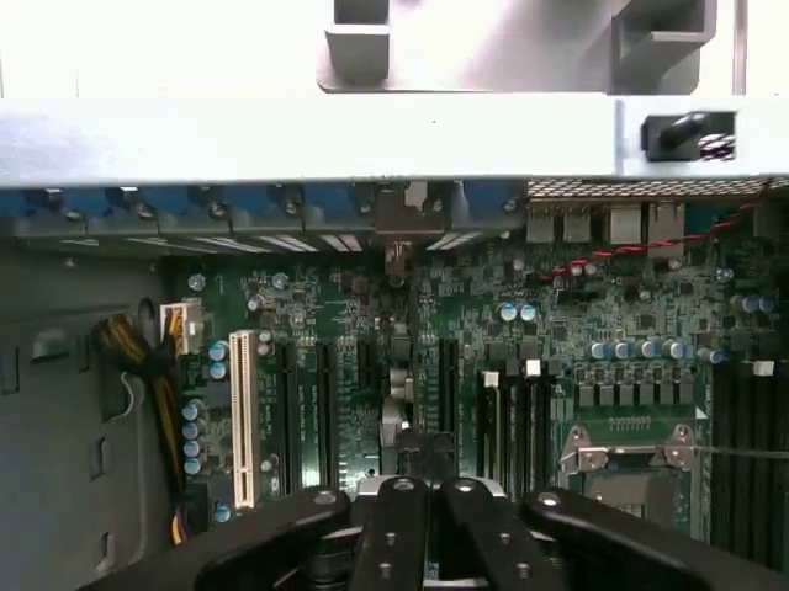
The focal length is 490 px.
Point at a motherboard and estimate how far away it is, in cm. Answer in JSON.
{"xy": [549, 357], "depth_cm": 24.8}
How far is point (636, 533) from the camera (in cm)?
8.8
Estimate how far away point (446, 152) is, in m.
0.095
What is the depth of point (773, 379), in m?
0.249
